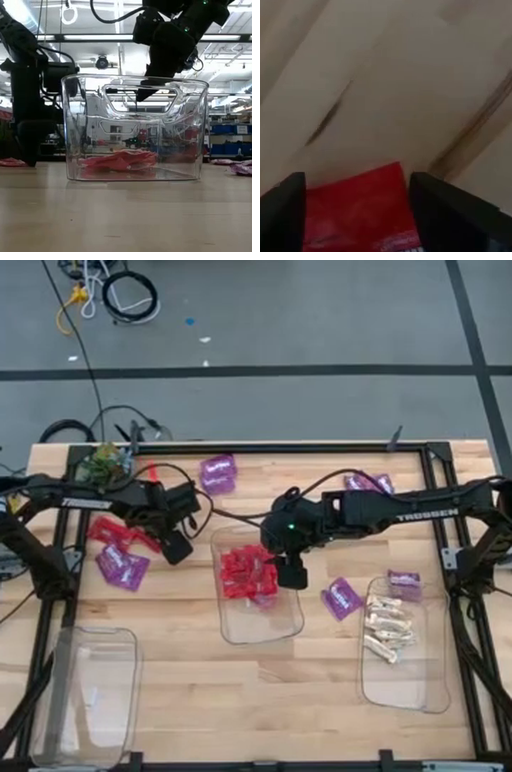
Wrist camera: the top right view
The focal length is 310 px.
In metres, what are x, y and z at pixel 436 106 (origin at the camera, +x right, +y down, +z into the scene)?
(0.015, -0.006, 0.096)

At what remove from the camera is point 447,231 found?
0.084 m

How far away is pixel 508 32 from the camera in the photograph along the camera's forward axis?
0.092 meters

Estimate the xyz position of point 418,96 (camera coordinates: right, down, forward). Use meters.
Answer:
(0.009, -0.009, 0.096)

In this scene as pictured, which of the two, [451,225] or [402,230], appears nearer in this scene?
[451,225]

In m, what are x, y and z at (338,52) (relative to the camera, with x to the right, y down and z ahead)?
(-0.014, -0.022, 0.093)

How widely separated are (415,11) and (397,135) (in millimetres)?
36

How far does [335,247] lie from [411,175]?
3.6 centimetres

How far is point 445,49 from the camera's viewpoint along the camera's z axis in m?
0.093

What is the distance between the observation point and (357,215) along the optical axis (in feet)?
0.335

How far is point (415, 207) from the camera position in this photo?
0.103 m

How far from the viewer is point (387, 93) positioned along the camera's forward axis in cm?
9.5

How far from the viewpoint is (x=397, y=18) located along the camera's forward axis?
0.299ft

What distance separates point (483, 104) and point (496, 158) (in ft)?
0.056

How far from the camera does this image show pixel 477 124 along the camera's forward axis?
0.098 m

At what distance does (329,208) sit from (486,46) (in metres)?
0.069

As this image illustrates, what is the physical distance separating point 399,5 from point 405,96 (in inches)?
1.02

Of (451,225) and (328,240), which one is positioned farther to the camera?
(328,240)

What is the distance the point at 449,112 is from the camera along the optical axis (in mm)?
97

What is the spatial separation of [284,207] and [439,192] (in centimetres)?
4.3
